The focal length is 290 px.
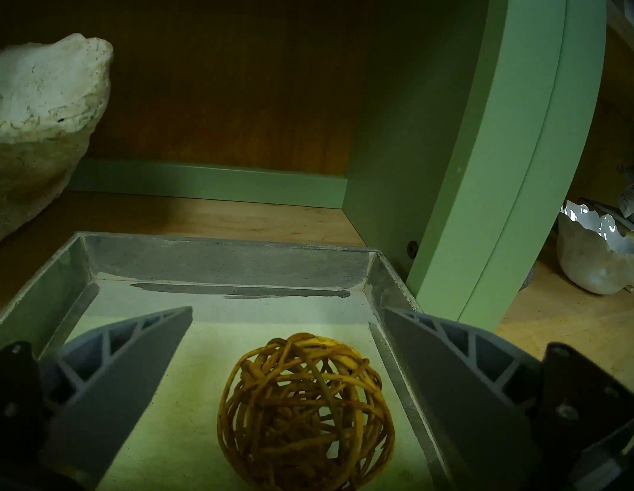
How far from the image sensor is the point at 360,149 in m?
0.413

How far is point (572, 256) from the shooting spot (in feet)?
1.203

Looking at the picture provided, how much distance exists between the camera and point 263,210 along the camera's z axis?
43.2cm

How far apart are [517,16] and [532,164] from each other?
9.2 centimetres

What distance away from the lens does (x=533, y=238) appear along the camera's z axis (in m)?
0.212

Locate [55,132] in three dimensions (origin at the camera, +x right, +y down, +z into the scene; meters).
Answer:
(-0.154, -0.066, 0.135)

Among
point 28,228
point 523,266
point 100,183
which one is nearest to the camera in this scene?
point 523,266

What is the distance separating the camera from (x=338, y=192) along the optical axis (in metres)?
0.470

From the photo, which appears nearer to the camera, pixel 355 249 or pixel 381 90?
pixel 355 249

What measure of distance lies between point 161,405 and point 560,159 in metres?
0.305

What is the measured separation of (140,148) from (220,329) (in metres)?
0.335

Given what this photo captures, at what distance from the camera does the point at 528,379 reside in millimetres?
62

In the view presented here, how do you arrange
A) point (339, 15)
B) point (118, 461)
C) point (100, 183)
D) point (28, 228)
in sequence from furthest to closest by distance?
point (100, 183)
point (339, 15)
point (28, 228)
point (118, 461)

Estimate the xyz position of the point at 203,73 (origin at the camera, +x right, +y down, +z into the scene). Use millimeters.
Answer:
(-153, -238, 359)

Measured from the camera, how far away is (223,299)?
0.799ft

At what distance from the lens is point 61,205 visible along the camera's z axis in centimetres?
34.1

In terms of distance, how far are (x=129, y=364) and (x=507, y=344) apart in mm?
101

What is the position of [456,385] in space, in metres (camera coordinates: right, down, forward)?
(0.038, 0.037, 0.075)

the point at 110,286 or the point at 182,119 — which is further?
the point at 182,119

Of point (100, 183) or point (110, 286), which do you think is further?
point (100, 183)

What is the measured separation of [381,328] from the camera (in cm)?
25.0

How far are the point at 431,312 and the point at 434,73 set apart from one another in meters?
0.201

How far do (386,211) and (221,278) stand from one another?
19.8cm
